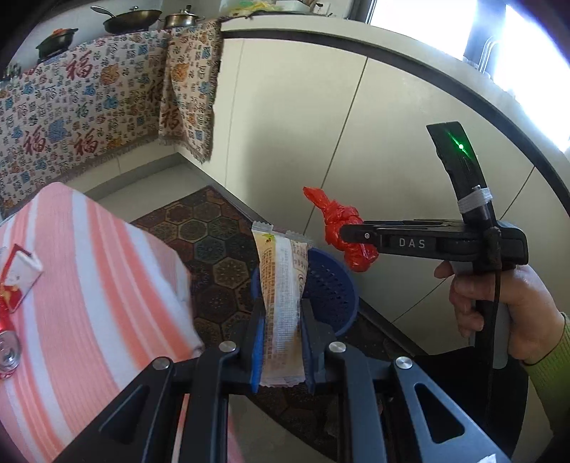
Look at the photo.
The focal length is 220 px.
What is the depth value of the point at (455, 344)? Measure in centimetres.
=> 43.6 centimetres
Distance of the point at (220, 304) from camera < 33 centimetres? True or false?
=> False
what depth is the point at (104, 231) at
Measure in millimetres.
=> 178 millimetres
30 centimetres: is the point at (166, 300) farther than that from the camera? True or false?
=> False
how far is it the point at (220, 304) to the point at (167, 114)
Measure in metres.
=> 0.783 metres
